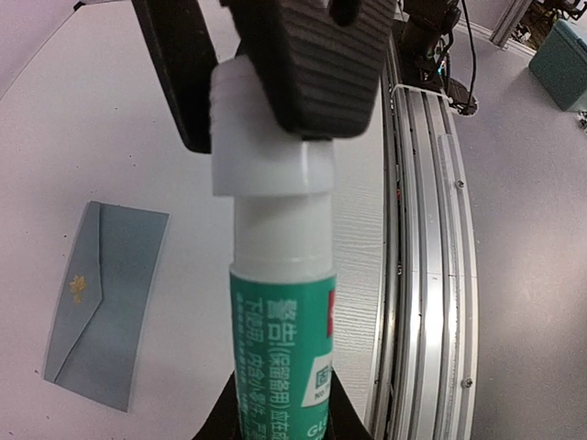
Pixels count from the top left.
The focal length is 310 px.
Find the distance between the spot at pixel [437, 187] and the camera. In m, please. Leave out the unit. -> 0.361
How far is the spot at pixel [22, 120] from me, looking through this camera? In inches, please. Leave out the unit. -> 15.3
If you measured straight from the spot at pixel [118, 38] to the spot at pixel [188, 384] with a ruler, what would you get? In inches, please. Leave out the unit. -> 23.3
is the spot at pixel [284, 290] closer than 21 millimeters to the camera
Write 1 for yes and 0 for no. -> 0
